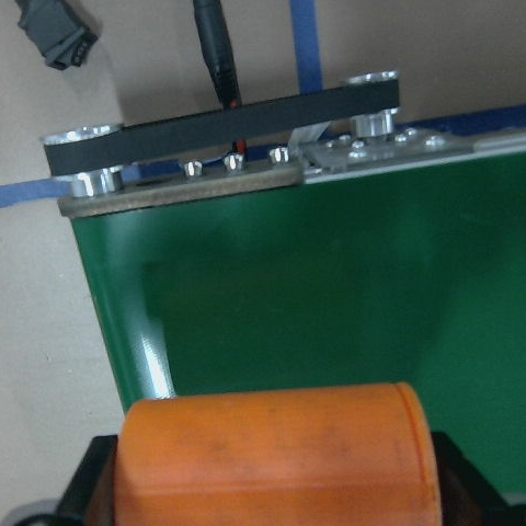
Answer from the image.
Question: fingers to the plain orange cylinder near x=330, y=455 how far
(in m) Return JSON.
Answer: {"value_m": 0.040}

